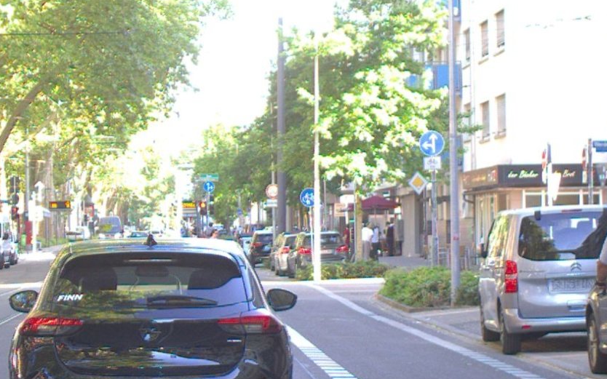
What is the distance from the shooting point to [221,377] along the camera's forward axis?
14.1m

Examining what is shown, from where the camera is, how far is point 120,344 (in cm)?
1408

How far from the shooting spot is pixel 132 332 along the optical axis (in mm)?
13989

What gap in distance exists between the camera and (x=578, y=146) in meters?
79.7

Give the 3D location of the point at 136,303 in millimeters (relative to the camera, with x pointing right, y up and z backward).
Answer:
(-952, -648, -14200)

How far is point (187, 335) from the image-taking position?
46.3 ft

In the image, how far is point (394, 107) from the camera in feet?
258

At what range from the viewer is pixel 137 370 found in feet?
46.1

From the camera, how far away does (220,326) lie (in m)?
14.1

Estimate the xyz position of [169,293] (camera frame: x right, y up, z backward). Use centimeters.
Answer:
(-77, -59, -1425)

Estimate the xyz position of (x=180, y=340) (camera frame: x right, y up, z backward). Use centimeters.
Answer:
(-69, -85, -1403)

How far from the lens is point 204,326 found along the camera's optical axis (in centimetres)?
1405
